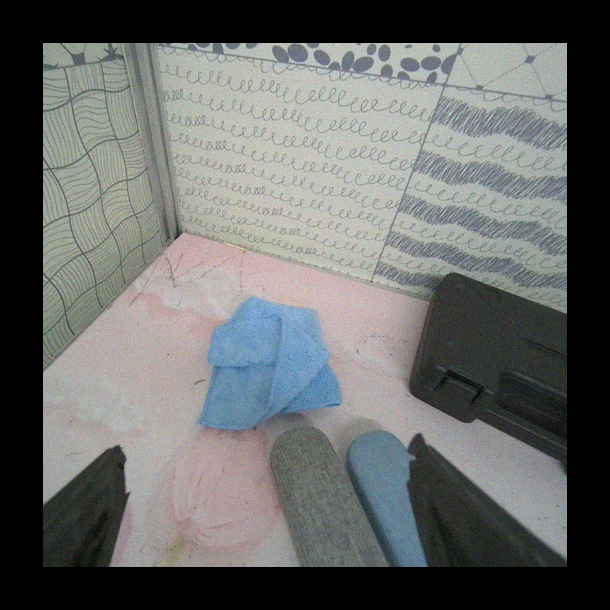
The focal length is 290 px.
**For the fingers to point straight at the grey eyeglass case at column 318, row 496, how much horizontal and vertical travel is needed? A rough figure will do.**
42 millimeters right / 163 millimeters down.

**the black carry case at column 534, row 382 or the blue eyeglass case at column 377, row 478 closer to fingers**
The blue eyeglass case.

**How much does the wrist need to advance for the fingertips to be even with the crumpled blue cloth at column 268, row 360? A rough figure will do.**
215 millimeters.

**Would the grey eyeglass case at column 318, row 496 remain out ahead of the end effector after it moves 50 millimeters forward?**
Yes.

